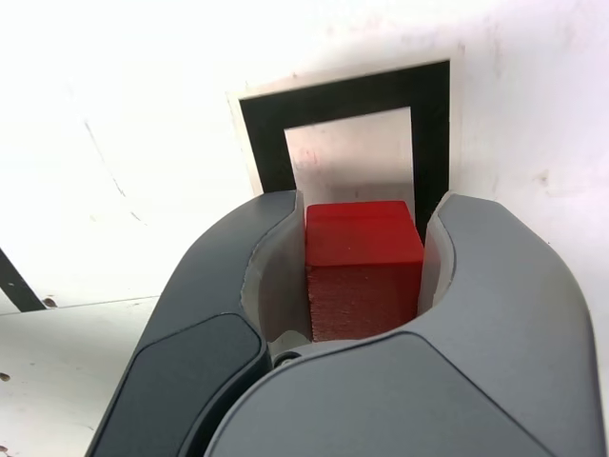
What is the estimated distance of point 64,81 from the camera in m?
0.174

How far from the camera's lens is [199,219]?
21.1 centimetres

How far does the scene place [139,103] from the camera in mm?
178

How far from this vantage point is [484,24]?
6.15 inches

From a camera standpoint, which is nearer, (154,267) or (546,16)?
(546,16)

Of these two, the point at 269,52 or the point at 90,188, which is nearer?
the point at 269,52

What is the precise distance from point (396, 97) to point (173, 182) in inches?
4.78

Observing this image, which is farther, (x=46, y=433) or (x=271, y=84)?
(x=46, y=433)

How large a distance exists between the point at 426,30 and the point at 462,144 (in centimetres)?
5.6

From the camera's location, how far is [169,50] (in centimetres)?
16.5

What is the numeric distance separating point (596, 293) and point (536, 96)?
13.9 centimetres

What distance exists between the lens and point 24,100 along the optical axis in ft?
0.588

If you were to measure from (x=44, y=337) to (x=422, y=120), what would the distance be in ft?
0.956

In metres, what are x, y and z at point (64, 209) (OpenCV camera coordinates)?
(-0.136, -0.011, 0.211)

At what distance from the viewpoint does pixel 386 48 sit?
0.162 metres

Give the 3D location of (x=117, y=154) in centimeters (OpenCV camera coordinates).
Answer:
(-9.6, -3.9, 19.2)

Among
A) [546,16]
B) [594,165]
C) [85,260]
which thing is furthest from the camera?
[85,260]

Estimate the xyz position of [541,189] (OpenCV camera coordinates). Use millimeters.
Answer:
(127, -21, 194)

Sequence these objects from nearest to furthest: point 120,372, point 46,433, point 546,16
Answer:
point 546,16
point 120,372
point 46,433

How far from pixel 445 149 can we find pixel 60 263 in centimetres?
23.6

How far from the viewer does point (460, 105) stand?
0.174 meters

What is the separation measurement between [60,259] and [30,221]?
28 mm

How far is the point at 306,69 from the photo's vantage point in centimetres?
16.8
